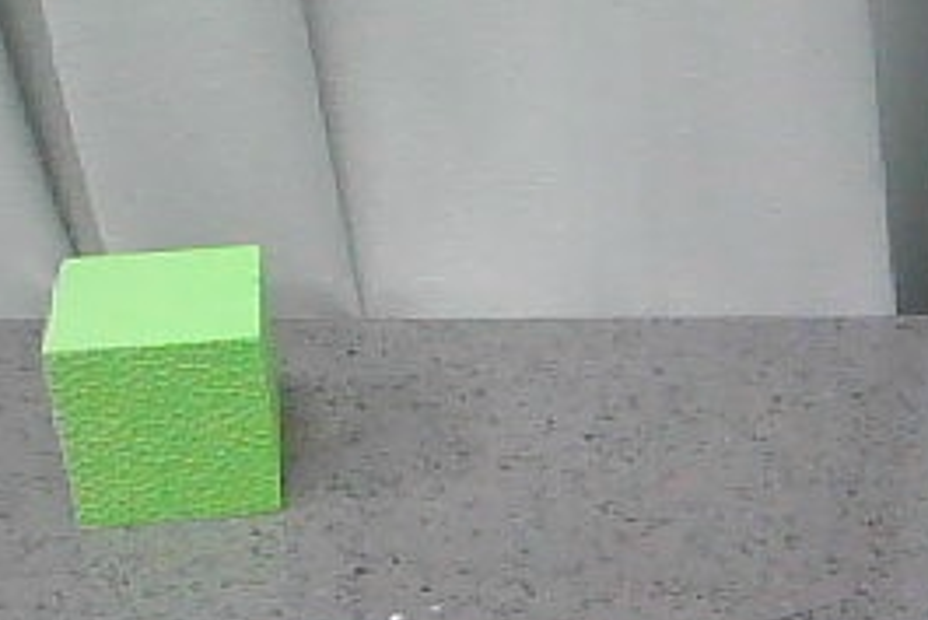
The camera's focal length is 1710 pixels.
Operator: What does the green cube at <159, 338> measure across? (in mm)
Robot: 63 mm
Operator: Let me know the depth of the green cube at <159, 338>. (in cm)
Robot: 48.8 cm
